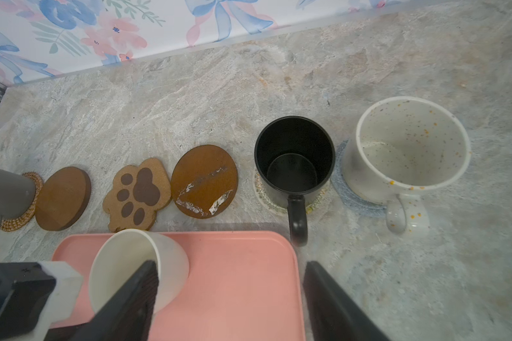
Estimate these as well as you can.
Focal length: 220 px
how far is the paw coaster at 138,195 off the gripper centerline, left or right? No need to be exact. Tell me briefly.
Close to 7 in to the left.
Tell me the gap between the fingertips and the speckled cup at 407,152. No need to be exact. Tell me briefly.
That's about 11 in.
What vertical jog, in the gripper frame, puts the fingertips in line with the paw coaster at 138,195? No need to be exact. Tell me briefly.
Move the gripper 6 in down.
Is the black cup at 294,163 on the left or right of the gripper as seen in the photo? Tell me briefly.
For the black cup at 294,163, it's right.
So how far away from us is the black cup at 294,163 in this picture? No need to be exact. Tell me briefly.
Looks like 13 in.
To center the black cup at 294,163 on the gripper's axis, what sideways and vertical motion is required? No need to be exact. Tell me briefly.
Go 3 in to the right and 3 in down.
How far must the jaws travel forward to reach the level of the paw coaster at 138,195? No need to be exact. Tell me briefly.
Close to 9 in.
